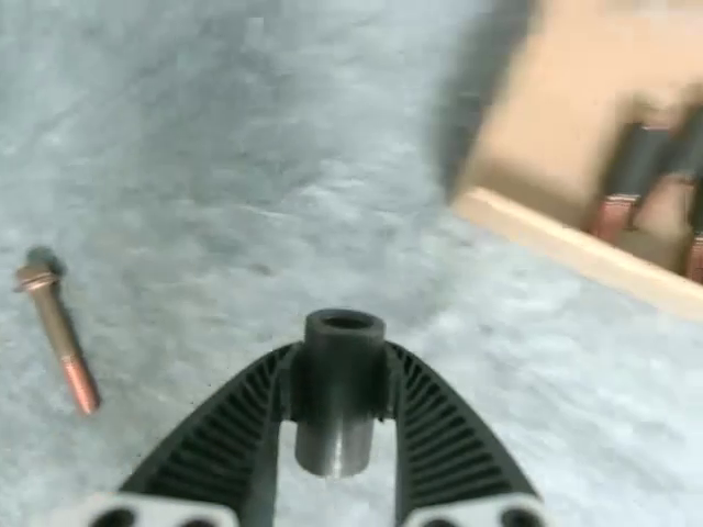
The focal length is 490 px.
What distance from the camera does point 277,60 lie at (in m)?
0.237

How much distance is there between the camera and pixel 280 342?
0.239 metres

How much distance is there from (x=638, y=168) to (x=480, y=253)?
0.082 meters

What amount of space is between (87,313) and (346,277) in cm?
12.5

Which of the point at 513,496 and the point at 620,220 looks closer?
the point at 513,496

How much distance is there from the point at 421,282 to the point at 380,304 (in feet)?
0.074

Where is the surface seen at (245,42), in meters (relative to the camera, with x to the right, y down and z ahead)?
(-0.057, -0.106, 0.237)

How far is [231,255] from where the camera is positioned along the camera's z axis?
0.238m

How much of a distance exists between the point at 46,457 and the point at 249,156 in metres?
0.174

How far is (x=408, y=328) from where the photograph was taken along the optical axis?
24.0 centimetres

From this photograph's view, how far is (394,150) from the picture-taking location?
0.786 feet

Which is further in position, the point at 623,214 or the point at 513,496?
the point at 623,214

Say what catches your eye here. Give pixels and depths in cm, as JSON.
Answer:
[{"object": "black sleeve", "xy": [338, 413], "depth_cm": 11.3}]

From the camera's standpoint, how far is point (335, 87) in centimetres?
23.8

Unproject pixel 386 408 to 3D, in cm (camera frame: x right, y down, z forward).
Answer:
(0.5, 3.3, 11.4)

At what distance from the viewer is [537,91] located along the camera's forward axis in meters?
0.239

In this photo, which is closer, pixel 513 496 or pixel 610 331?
pixel 513 496

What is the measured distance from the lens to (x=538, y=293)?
0.242 meters
